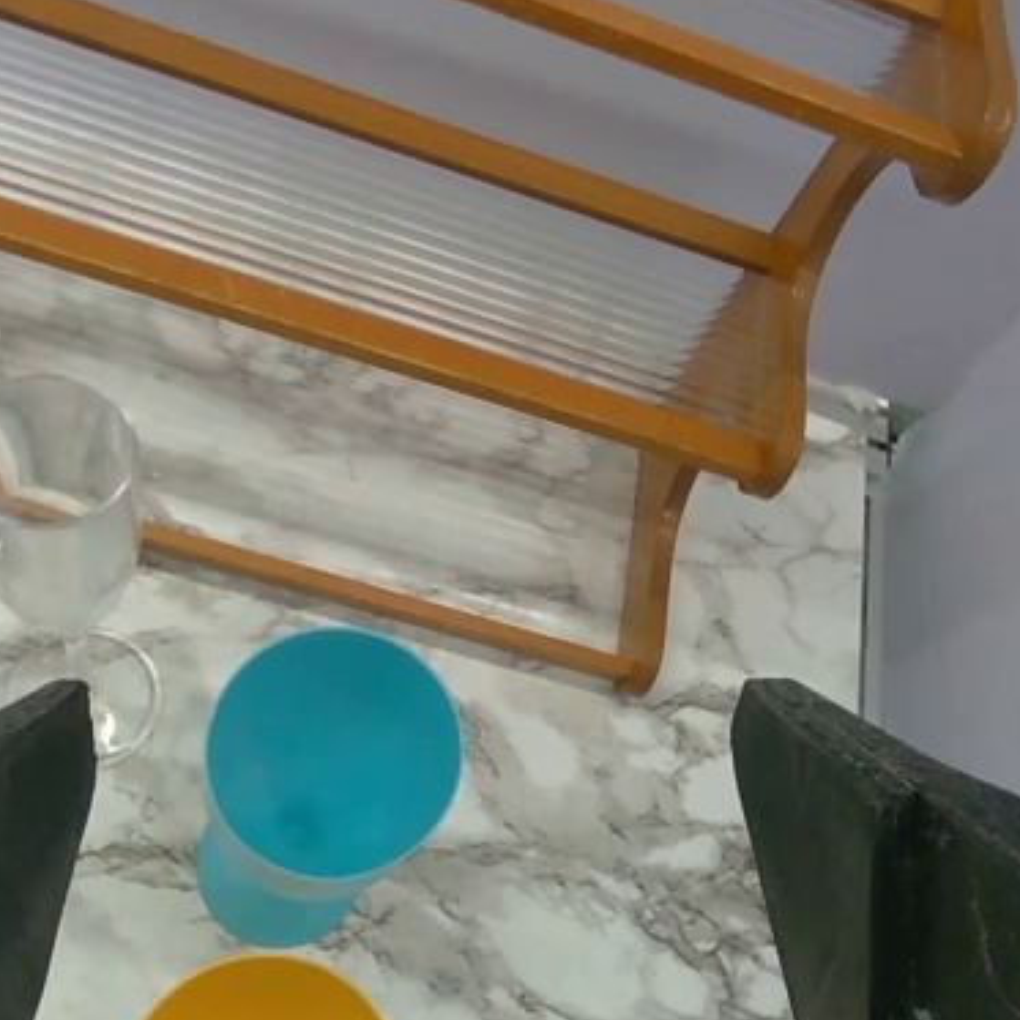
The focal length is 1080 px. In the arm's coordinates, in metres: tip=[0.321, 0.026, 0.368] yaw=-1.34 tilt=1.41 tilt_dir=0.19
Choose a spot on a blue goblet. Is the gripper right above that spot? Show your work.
Blue goblet: at (329, 753)
Spot straight below the gripper: (274, 953)
Offset right in the image ≈ 0.021 m
Offset up in the image ≈ 0.085 m
Image right, in the arm's axes = (cos(yaw), sin(yaw)) = (cos(-1.34), sin(-1.34)) = (0.229, -0.973)
Image up, in the arm's axes = (-sin(yaw), cos(yaw)) = (0.973, 0.229)
Move = offset right × image right + offset up × image up = 0.021 × (0.229, -0.973) + 0.085 × (0.973, 0.229) = (0.088, -0.001) m
New position = tip + move = (0.321, 0.026) + (0.088, -0.001) = (0.409, 0.025) m
Length of the move = √(0.088² + (-0.001)²) = 0.088 m
Lined up (within 0.02 m)? 0.088 ≥ 0.02, so no
